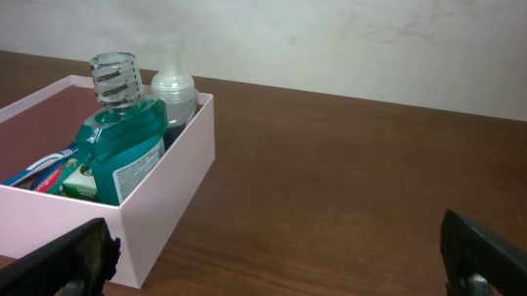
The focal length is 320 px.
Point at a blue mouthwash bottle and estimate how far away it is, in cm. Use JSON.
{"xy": [119, 139], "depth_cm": 23.4}
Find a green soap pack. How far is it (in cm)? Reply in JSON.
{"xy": [80, 185], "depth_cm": 32.4}
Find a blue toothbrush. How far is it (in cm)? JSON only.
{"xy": [56, 157], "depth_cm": 36.7}
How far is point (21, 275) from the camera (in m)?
0.06
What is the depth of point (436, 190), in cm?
38.5
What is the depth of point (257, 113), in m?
0.54
